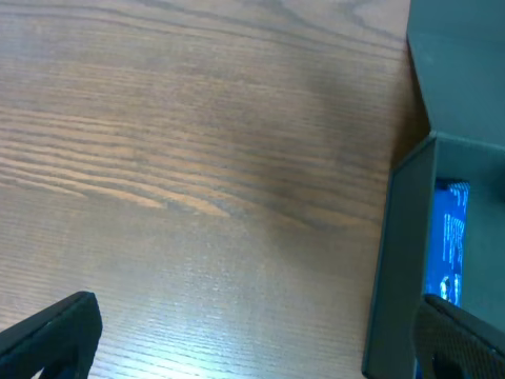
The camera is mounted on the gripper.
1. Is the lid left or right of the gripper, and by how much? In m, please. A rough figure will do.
right: 0.26
